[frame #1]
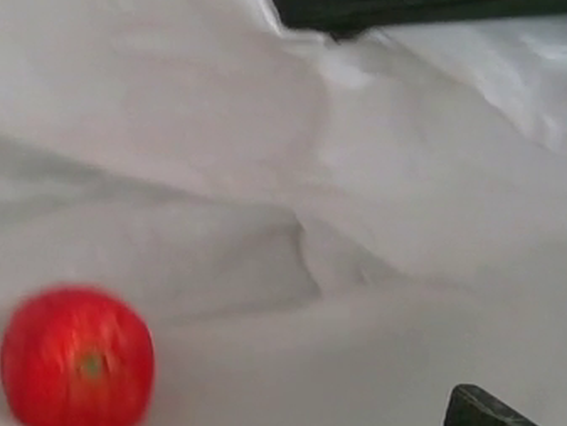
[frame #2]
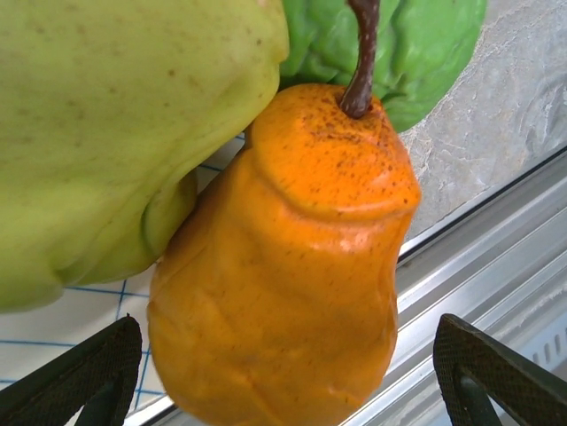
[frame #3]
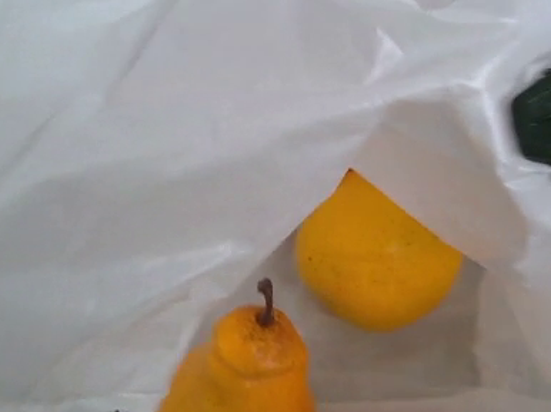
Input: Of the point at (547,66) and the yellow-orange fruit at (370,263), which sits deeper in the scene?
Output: the yellow-orange fruit at (370,263)
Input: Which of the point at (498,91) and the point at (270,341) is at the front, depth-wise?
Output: the point at (498,91)
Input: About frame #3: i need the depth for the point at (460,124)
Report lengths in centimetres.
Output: 12.4 centimeters
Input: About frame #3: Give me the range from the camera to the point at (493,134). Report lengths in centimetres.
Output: 12.1 centimeters
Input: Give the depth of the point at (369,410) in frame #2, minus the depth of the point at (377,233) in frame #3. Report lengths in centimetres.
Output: -5.6 centimeters
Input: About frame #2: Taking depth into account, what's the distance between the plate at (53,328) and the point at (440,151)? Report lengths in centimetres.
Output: 16.8 centimeters
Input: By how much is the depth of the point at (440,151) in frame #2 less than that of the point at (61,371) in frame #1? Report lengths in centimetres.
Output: 5.4 centimeters
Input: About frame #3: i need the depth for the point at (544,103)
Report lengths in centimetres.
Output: 12.0 centimeters
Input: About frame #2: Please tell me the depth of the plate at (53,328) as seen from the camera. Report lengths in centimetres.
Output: 11.1 centimeters
